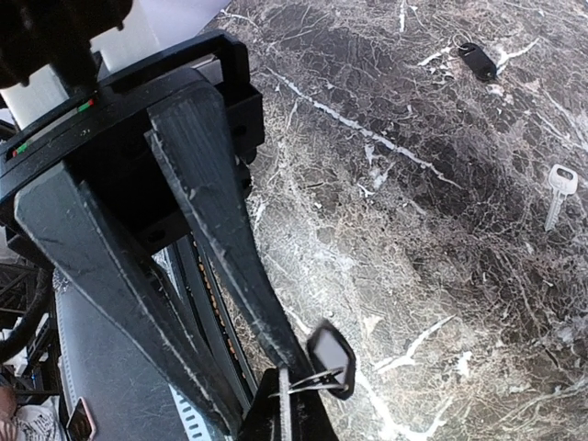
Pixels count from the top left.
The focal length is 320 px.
The point at (262, 209) sits deeper in the scene than the point at (137, 150), by 23.5 cm.
Relative to the camera, the point at (404, 304) sits at a depth of 21.9 cm.
Between the point at (419, 387) and the point at (226, 308), the object deeper in the scene is the point at (226, 308).
From where the picture was taken, the point at (363, 192) is about 26.1 cm away.
From the lens, the point at (53, 410) is about 62.2 cm away.
